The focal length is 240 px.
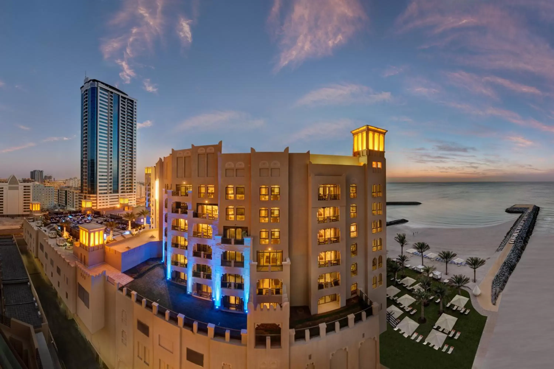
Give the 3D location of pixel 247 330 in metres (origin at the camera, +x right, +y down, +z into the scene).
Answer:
(-2.34, 11.44, 18.52)

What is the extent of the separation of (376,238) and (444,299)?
19504 millimetres

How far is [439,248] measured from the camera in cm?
6456

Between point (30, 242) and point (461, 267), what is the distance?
91.5 meters

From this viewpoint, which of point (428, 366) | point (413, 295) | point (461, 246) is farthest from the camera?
point (461, 246)

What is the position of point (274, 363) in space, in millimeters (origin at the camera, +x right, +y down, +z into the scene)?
(-190, 13689, 18016)

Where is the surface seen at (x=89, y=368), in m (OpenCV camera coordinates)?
(-21.48, 21.10, 27.09)

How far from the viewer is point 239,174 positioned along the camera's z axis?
2494 centimetres

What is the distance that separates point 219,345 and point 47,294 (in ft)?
131

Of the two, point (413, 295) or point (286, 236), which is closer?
point (286, 236)

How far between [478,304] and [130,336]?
46787mm

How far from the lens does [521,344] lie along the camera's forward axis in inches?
1100

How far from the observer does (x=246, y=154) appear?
81.6ft

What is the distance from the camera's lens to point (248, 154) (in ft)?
81.4

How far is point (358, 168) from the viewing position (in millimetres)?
26156

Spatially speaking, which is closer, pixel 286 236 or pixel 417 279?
pixel 286 236

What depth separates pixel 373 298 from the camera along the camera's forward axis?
27.2 m

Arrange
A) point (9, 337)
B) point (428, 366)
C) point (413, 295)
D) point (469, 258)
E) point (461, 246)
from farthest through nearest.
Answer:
point (461, 246), point (469, 258), point (413, 295), point (428, 366), point (9, 337)

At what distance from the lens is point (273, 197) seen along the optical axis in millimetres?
23922

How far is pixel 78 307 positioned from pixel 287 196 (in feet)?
96.4

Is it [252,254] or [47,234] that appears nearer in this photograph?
[252,254]

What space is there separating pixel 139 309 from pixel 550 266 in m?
73.1

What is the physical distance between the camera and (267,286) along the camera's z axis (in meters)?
23.3
